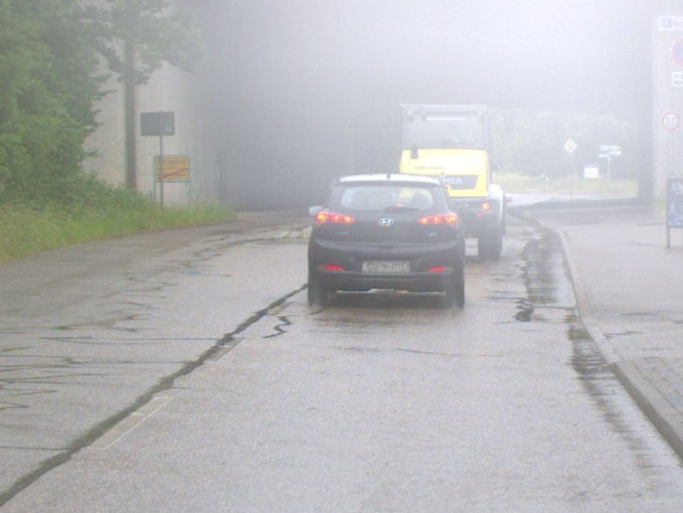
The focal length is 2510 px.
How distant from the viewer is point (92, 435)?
13.8 meters

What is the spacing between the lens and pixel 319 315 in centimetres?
2476

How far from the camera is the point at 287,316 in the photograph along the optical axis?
24.7 m

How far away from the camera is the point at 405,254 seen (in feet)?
87.0

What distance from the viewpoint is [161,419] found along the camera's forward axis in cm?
1466

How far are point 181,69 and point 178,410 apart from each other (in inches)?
2245

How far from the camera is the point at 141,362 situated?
60.8 ft

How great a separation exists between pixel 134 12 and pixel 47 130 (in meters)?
12.2

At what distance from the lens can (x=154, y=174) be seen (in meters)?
71.5

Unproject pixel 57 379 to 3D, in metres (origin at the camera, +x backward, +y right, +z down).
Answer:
(-17.19, -1.94, 0.84)

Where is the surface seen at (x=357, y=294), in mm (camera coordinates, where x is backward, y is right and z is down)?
(-26628, 174, 399)

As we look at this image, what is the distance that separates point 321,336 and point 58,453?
859cm

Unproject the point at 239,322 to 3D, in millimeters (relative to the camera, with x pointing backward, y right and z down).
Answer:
(-23168, -938, 606)

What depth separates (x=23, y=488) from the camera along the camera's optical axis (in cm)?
1150

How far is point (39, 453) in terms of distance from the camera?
12.9m

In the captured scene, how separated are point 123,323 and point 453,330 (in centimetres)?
302
